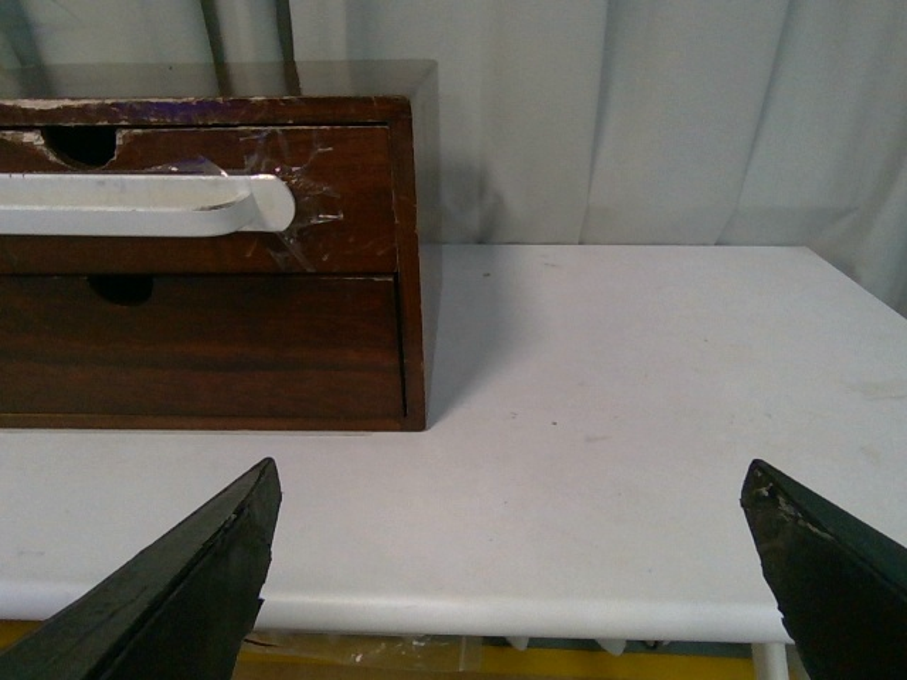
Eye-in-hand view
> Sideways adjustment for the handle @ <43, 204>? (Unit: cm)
Left 22.5 cm.
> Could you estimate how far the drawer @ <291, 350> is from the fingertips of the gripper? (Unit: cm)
27.4 cm.
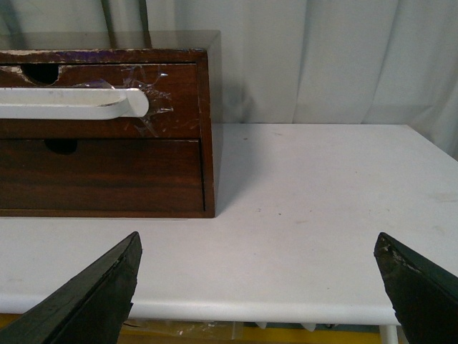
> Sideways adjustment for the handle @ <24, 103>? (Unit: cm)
Left 22.3 cm.
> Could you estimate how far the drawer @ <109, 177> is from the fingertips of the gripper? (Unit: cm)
29.8 cm.
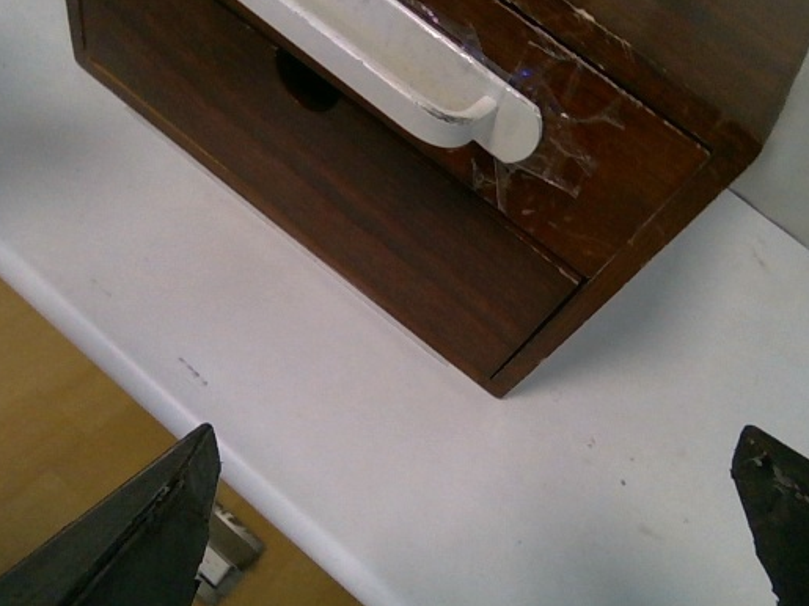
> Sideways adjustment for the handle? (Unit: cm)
Left 4.5 cm.
